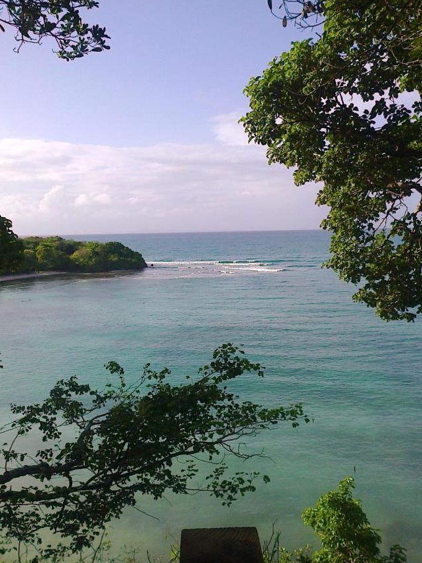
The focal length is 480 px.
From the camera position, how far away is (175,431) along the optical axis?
5.70 m

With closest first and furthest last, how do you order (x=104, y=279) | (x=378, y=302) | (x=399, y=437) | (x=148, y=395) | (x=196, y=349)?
1. (x=148, y=395)
2. (x=378, y=302)
3. (x=399, y=437)
4. (x=196, y=349)
5. (x=104, y=279)

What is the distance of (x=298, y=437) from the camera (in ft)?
54.4

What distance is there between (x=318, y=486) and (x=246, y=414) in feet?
27.6

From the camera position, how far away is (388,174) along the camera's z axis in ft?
24.8

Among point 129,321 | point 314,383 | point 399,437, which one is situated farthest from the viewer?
point 129,321

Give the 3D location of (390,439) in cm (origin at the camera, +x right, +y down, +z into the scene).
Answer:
(611, 539, 1634)

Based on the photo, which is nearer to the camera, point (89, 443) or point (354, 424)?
point (89, 443)

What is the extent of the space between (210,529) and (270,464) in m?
13.2

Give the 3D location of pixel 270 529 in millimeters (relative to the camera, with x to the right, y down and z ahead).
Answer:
(1415, 5905, 11415)

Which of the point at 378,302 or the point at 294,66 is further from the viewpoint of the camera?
the point at 378,302

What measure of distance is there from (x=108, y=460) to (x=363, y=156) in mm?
5582

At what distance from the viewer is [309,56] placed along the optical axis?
24.1 feet

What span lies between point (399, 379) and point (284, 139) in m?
18.5

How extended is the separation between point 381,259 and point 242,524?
7371mm

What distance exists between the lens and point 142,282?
6317 centimetres

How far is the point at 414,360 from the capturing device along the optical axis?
1014 inches

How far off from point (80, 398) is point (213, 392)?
50.9 feet

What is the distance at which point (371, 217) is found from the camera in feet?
28.4

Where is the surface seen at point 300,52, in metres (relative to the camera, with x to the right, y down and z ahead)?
(1.38, -3.51, 7.36)

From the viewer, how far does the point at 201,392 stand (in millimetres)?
6100

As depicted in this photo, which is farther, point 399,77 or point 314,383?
point 314,383

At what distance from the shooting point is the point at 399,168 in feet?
24.4
